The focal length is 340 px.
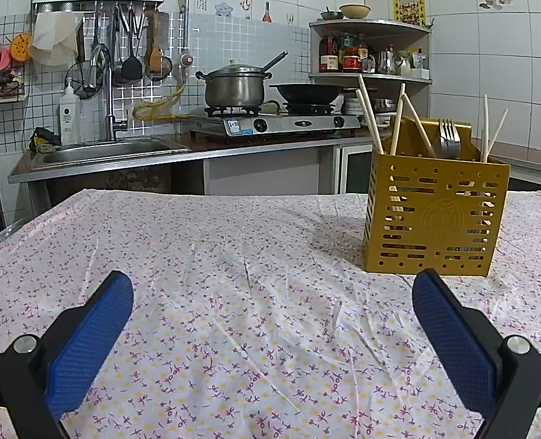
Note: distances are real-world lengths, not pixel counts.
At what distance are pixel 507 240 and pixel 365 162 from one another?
1182mm

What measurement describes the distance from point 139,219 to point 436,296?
1.528 feet

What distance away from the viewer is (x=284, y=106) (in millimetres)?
1771

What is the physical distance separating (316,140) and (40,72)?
4.021 feet

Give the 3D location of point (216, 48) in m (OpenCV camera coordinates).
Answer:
(-0.275, -0.858, 1.543)

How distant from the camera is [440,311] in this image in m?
0.09

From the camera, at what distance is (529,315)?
0.26 m

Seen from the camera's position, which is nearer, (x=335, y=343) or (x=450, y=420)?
(x=450, y=420)

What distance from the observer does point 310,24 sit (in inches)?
71.56

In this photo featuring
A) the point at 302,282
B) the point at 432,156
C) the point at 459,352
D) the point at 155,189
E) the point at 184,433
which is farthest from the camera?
the point at 155,189

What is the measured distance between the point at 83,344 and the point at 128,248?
13.68 inches

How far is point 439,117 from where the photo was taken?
183.2 centimetres

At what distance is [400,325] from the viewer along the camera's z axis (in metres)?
0.27

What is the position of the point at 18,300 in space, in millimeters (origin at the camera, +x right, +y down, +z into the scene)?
(-243, 87, 257)

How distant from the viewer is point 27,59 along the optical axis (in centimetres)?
100.7

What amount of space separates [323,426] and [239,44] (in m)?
1.78

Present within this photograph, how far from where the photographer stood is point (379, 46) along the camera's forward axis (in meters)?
1.93

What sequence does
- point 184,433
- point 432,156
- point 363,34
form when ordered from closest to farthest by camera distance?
point 184,433 < point 432,156 < point 363,34

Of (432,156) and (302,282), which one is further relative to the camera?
(432,156)

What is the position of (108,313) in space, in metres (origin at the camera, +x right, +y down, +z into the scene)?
(-0.045, 0.027, 0.086)

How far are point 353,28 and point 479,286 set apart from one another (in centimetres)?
193.0

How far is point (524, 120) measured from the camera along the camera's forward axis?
1.39 metres

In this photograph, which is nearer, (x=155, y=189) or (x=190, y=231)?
(x=190, y=231)
